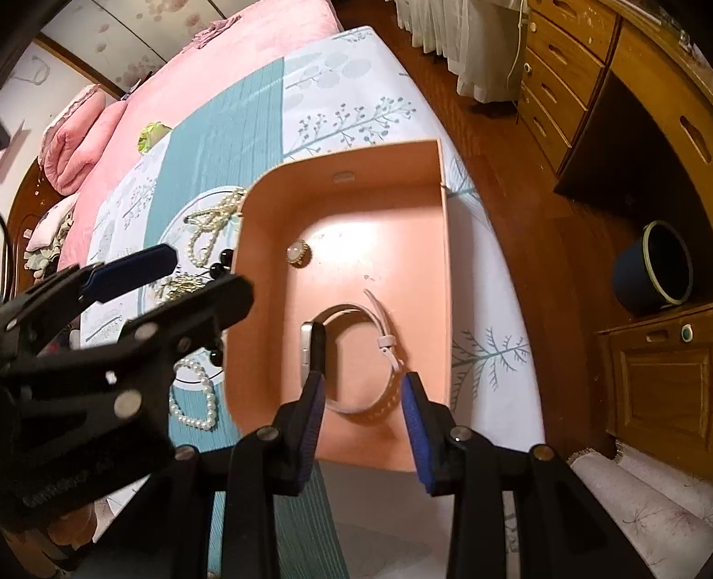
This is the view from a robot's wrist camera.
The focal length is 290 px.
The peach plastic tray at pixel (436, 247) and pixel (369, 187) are 0.063 m apart.
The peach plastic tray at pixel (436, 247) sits 0.175 m from the camera.
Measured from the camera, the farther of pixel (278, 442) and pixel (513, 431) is pixel (513, 431).
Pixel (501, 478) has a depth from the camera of 0.058 m.
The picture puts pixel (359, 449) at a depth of 0.144 m.
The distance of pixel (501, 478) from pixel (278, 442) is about 0.066 m.
